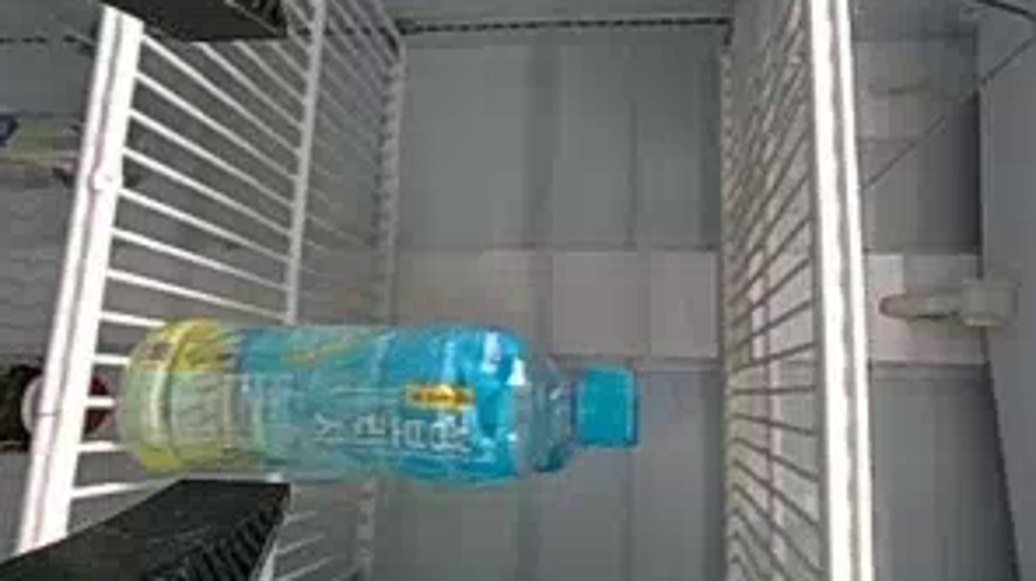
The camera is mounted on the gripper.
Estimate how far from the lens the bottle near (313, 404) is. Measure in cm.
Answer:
about 29.1 centimeters
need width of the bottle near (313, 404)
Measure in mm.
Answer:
about 56 millimeters
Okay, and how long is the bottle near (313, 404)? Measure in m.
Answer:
about 0.201 meters
